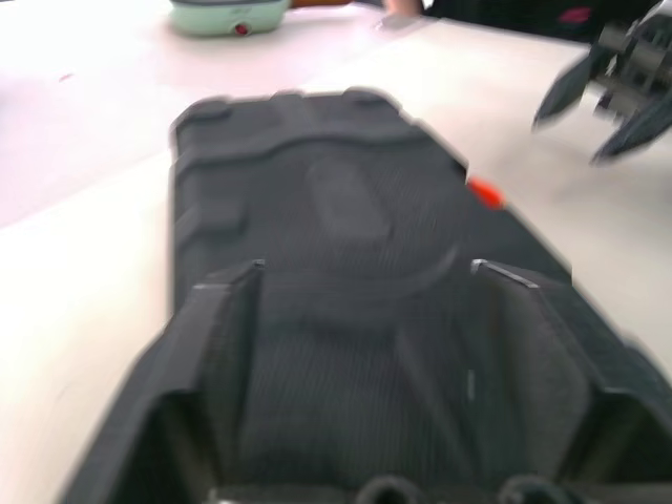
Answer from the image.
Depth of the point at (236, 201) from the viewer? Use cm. It's about 17.6 cm away.
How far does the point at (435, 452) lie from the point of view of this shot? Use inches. The point at (435, 452) sits about 4.2 in away.
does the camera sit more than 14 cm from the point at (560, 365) no
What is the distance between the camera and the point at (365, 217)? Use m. Roughly 0.170 m.
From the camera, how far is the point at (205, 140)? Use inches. The depth is 8.2 in.
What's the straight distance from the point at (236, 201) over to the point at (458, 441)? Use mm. Roughly 124 mm.
